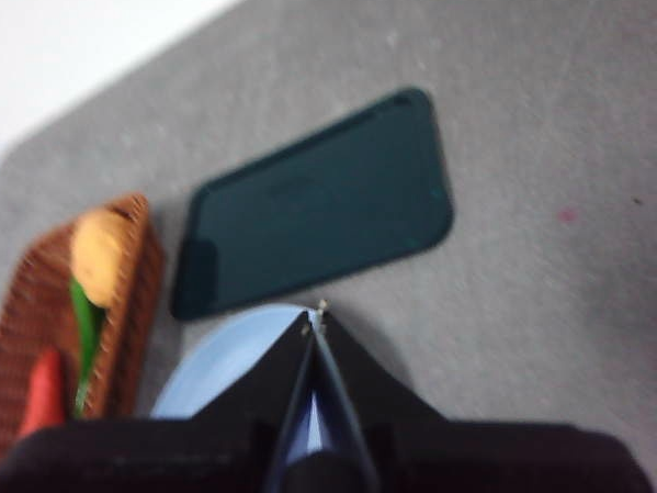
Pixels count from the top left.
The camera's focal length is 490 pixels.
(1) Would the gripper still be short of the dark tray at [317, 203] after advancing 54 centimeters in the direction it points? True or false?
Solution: false
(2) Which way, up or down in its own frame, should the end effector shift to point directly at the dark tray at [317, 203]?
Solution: down
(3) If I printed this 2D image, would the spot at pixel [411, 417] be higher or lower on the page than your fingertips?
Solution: lower
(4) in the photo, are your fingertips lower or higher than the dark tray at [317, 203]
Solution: lower
